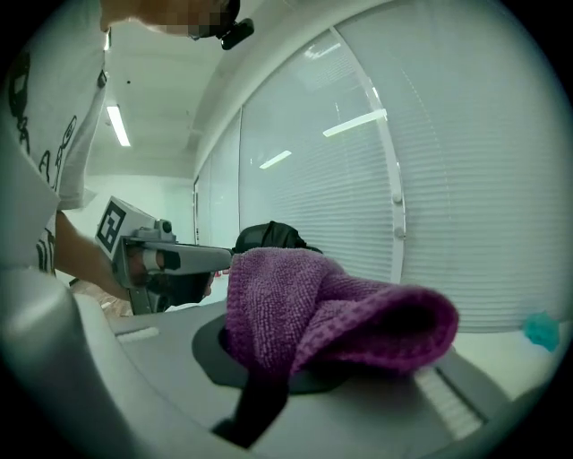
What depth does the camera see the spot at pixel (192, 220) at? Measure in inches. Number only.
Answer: 136.9
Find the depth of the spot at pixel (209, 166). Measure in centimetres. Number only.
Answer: 210.6
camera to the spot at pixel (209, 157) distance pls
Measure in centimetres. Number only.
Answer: 215.6
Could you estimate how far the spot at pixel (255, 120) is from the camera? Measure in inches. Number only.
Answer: 39.1
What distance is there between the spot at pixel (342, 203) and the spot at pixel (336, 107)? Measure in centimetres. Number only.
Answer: 47.5
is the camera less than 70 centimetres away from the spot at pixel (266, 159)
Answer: no
